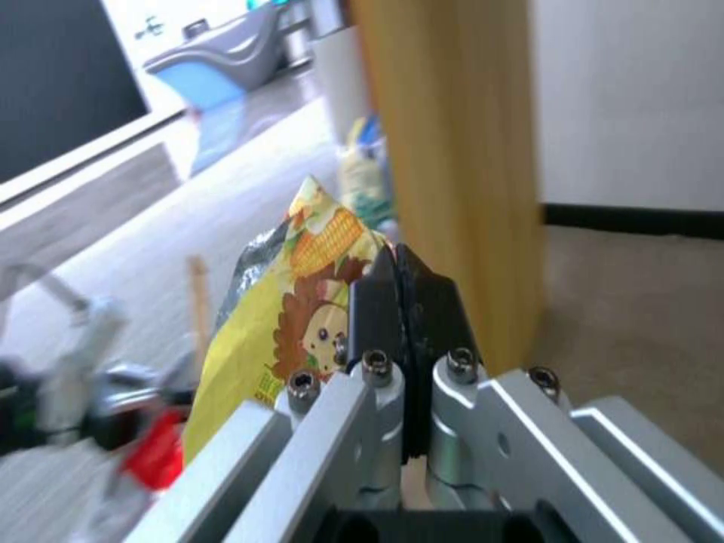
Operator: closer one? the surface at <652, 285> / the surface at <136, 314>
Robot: the surface at <652, 285>
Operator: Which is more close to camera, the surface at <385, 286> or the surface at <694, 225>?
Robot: the surface at <385, 286>
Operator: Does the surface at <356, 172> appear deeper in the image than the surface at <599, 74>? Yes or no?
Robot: yes
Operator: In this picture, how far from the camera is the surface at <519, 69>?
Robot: ~21.6 in
